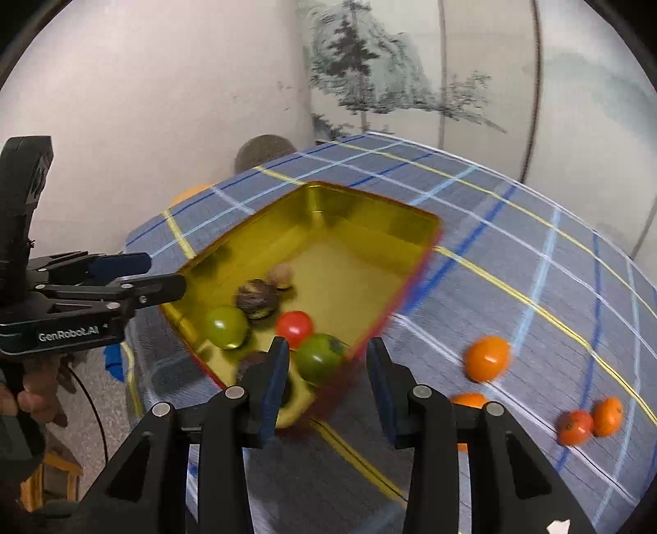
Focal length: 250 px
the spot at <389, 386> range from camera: 0.081 m
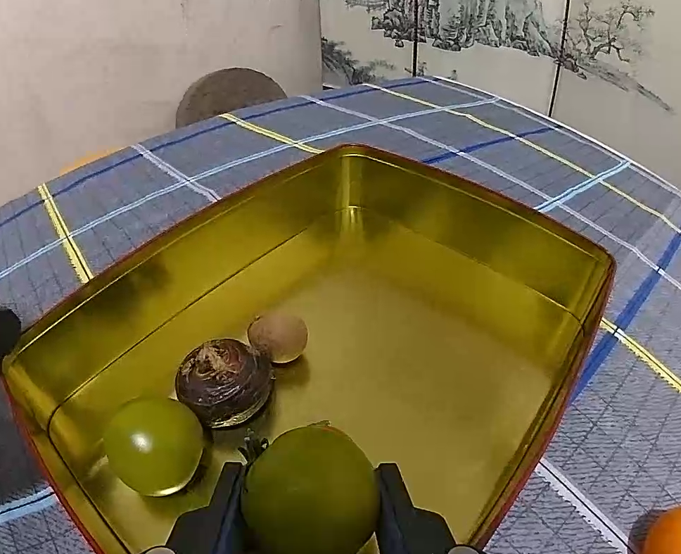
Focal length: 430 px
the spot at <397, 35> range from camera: 1.299 m
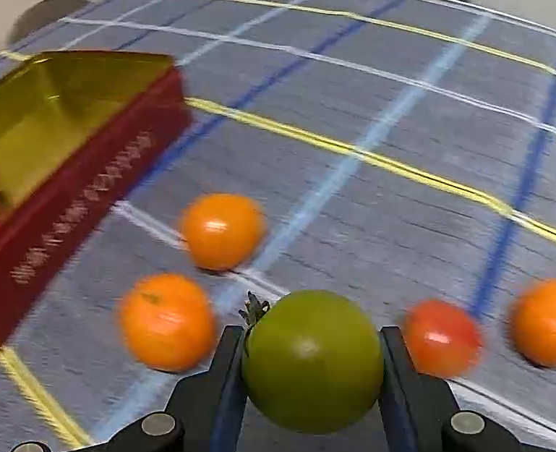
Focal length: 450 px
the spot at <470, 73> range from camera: 0.336 m
